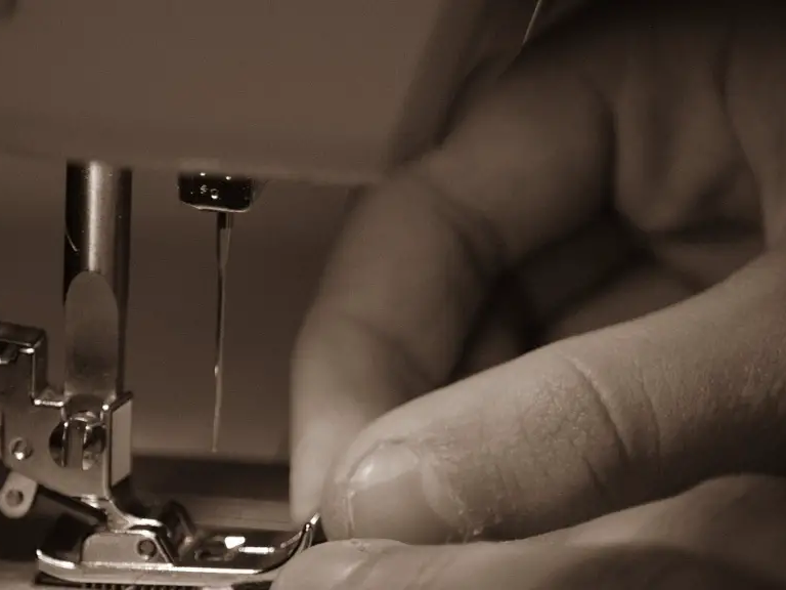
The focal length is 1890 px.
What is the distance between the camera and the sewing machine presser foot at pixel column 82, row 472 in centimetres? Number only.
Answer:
22.4
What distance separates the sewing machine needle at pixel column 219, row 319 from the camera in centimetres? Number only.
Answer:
23.3
